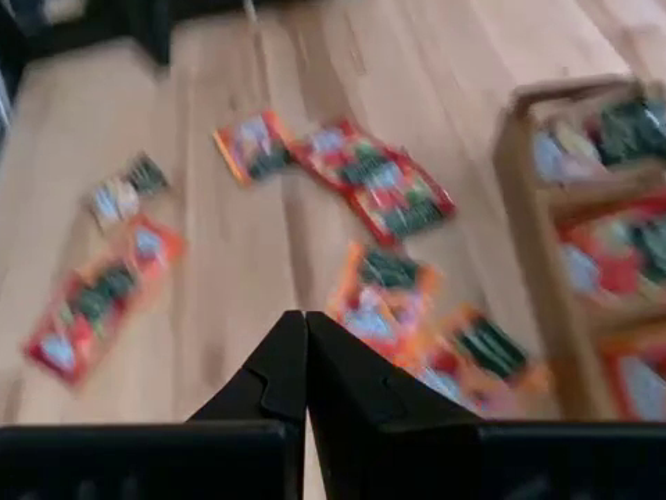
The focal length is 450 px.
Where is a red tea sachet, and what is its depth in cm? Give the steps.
Position in the image: (103, 290)
Edge pixels: (46, 366), (156, 225)
Size in pixels = √((156 - 46)² + (366 - 225)²) = 179 px
Real size ≈ 14.4 cm
Depth = focal length × real size / size in pixels = 450 × 14.4 / 179 = 36.2 cm
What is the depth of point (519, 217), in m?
0.32
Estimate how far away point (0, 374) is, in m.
0.36
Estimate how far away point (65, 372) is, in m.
0.35
